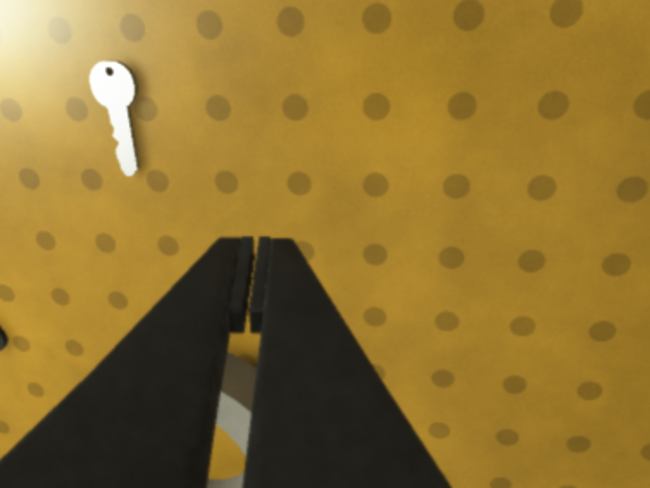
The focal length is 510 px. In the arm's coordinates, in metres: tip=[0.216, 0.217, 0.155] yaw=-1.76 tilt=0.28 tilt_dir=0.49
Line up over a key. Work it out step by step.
Key: at (118, 104)
Spot straight below the gripper: (326, 131)
Offset right in the picture ≈ -0.084 m
Offset up in the picture ≈ 0.006 m
Picture right, in the arm's axes = (cos(yaw), sin(yaw)) = (cos(-1.76), sin(-1.76)) = (-0.188, -0.982)
Picture up, in the arm's axes = (-sin(yaw), cos(yaw)) = (0.982, -0.188)
Move = offset right × picture right + offset up × picture up = -0.084 × (-0.188, -0.982) + 0.006 × (0.982, -0.188) = (0.022, 0.081) m
New position = tip + move = (0.216, 0.217) + (0.022, 0.081) = (0.238, 0.298) m
Length of the move = √(0.022² + 0.081²) = 0.084 m
Lined up before moving (within 0.02 m)? 0.084 ≥ 0.02, so no
